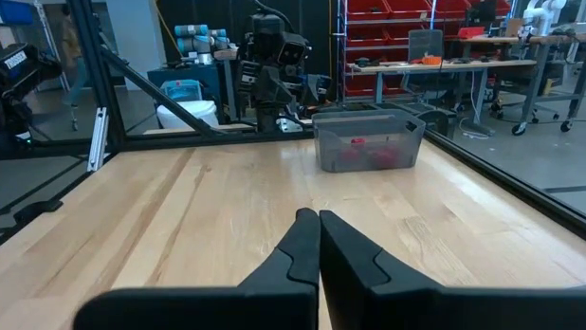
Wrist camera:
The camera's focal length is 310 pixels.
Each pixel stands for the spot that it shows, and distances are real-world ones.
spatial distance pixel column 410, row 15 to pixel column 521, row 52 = 121cm.
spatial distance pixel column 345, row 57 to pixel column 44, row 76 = 317cm.
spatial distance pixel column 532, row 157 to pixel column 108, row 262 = 313cm.
